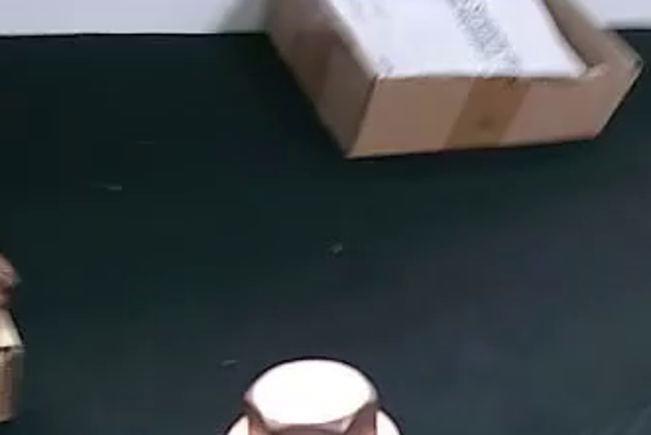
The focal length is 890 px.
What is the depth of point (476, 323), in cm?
40.0
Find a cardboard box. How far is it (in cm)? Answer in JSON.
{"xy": [372, 113], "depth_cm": 42.8}
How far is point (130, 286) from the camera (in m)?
0.350
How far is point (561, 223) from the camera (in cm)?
47.3
